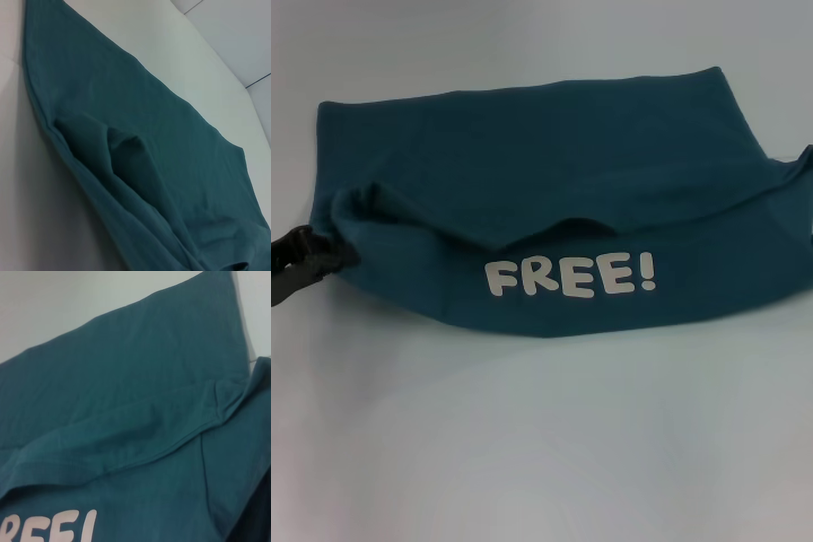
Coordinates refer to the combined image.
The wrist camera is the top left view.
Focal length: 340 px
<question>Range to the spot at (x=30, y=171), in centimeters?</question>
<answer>Around 25.6 cm</answer>
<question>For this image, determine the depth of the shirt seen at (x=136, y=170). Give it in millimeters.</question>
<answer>Around 340 mm</answer>
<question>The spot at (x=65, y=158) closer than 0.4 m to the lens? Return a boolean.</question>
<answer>True</answer>
